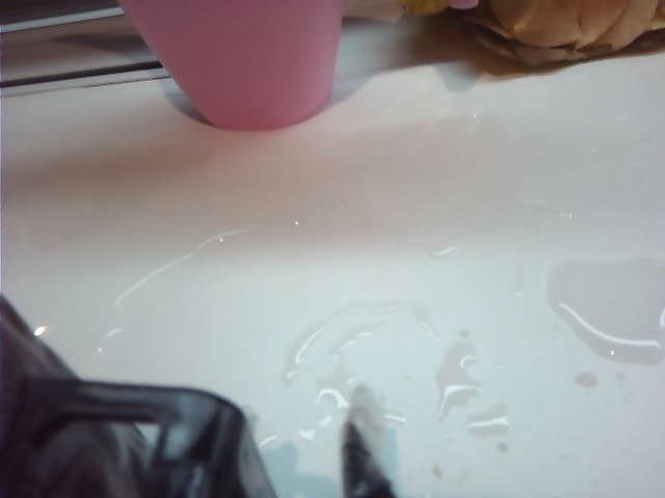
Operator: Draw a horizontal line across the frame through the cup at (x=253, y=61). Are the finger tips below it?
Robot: yes
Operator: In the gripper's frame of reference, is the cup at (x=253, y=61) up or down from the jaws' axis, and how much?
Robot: up 3.9 cm
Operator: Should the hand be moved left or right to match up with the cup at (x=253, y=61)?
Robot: left
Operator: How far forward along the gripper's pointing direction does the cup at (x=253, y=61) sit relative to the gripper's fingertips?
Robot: 18.0 cm
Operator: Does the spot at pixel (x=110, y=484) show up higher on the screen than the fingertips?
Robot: no
